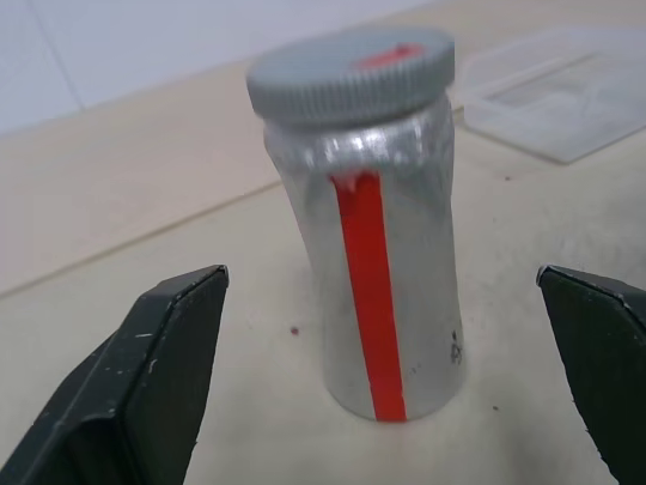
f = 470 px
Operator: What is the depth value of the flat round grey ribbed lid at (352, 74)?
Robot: That's 0.097 m.
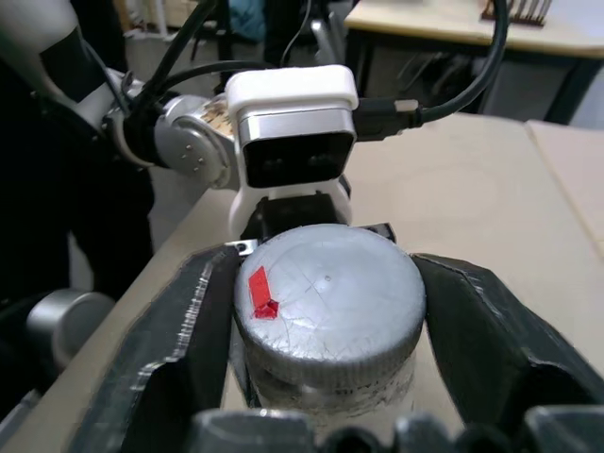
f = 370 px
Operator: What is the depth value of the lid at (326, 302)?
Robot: That's 0.086 m.
